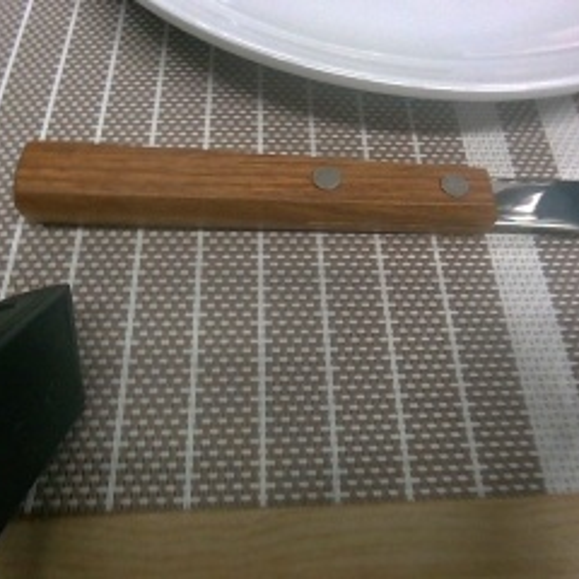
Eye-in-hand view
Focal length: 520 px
> How long is the wooden handle located at 85,184 in actual size in mm? Digits only.
97
> Give your best guess for how wide the wooden handle located at 85,184 is. [mm] Digits only.
15
> The wooden handle located at 85,184 or the plate: which one is nearer the camera?
wooden handle
